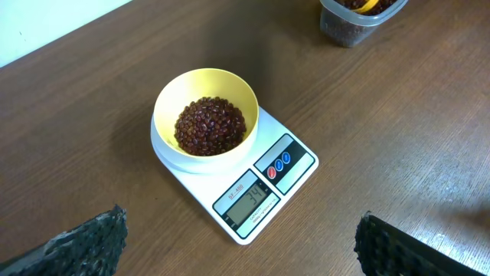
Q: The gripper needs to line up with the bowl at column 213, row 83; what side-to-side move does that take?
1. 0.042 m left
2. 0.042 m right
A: 1.
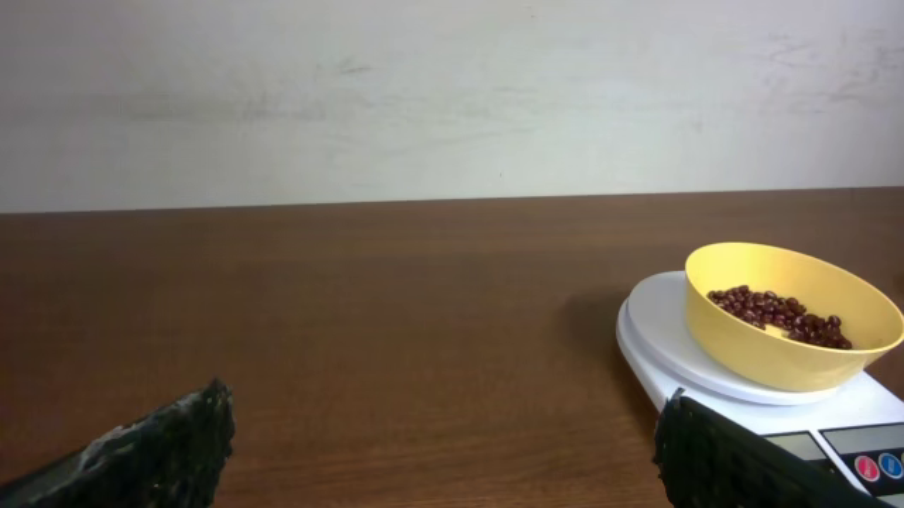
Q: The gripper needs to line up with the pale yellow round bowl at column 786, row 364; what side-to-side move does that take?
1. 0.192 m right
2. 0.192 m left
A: 1.
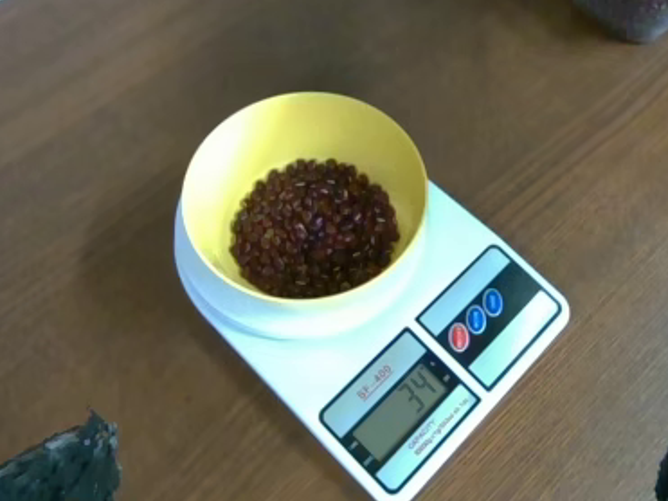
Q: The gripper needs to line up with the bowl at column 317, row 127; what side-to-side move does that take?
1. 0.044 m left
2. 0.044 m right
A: 1.
